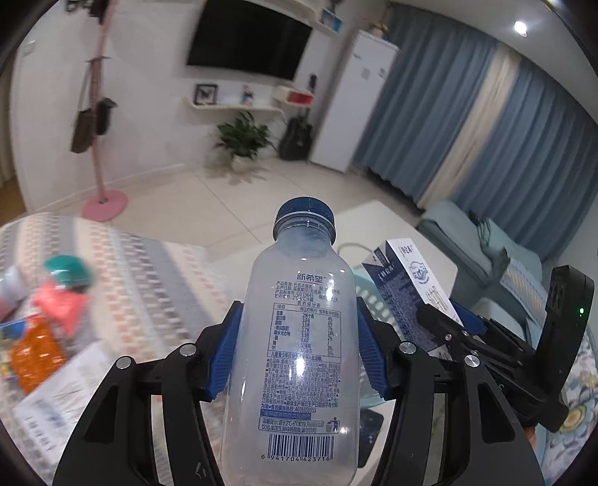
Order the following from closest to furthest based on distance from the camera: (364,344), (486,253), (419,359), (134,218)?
(419,359) → (364,344) → (134,218) → (486,253)

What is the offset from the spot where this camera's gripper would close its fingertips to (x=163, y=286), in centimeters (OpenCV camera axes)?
(-14.1, 0.6, 7.6)

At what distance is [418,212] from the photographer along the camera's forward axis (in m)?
2.424

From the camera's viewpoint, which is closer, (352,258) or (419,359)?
(419,359)

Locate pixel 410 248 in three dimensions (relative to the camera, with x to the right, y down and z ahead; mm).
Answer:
(106, 1, 203)

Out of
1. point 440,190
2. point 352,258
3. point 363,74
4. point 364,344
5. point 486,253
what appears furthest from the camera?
point 440,190

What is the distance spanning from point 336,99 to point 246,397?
253.8 cm

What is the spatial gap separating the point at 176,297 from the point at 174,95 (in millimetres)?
1692

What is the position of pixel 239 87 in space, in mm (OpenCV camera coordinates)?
(-496, -1328, 1528)

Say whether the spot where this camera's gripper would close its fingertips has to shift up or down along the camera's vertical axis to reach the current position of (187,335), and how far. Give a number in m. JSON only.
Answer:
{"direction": "down", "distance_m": 0.046}

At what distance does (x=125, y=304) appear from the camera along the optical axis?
17.5 cm

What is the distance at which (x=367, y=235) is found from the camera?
1047 mm

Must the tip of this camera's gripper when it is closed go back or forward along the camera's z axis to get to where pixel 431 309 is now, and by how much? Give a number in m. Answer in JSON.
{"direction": "forward", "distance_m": 0.026}

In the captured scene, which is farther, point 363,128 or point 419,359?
point 363,128

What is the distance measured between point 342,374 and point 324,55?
2.700 metres

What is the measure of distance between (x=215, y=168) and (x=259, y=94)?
0.790 m

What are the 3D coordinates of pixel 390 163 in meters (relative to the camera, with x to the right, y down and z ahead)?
(1.057, -0.980, 2.404)

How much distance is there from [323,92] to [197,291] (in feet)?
8.803

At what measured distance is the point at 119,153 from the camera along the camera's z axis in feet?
3.831

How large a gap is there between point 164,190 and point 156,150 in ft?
1.113

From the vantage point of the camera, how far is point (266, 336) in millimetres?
81

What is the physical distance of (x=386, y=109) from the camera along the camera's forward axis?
2181 millimetres

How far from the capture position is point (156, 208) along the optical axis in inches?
51.14

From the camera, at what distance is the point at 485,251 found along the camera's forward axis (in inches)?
51.55

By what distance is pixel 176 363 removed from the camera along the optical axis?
0.206ft

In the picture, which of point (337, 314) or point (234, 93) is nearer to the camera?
point (337, 314)

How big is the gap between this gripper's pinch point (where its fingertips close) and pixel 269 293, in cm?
4.5
